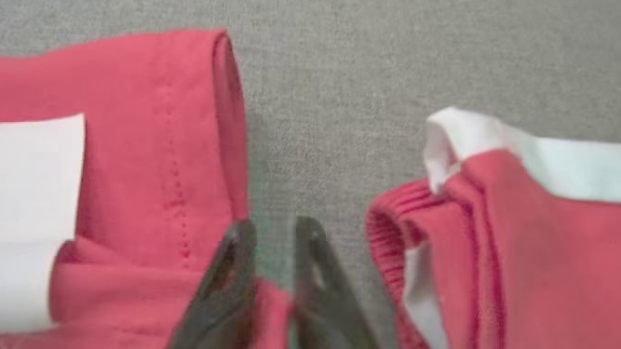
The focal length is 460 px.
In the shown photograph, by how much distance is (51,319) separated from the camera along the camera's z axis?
0.280 ft

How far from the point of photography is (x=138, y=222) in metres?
0.106

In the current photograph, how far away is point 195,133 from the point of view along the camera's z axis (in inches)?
4.32

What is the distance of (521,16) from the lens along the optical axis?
0.207m

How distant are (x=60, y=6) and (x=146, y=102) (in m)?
0.097

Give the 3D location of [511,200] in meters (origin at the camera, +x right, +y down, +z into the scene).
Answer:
(0.037, 0.005, 0.089)

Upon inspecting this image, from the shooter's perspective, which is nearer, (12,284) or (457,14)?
(12,284)

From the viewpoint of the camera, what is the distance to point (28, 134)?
0.361 ft

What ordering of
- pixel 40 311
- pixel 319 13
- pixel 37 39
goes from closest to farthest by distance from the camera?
pixel 40 311 < pixel 37 39 < pixel 319 13

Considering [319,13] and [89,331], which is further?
[319,13]

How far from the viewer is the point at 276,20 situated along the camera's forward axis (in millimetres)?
182

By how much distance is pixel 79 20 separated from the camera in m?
0.170

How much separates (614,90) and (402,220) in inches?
5.22

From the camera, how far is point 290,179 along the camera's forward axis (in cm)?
14.2

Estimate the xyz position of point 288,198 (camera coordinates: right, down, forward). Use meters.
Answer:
(-0.007, 0.007, 0.138)

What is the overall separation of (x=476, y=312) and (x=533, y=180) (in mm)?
36

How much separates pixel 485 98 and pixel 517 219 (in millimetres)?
95

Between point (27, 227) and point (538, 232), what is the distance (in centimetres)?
10.7

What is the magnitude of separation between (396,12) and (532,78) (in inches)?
2.31

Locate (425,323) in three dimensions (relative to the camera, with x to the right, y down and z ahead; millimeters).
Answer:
(23, 30, 94)

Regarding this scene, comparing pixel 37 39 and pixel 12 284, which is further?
pixel 37 39

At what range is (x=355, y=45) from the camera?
0.180m

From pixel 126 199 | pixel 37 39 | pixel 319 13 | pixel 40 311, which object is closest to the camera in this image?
pixel 40 311
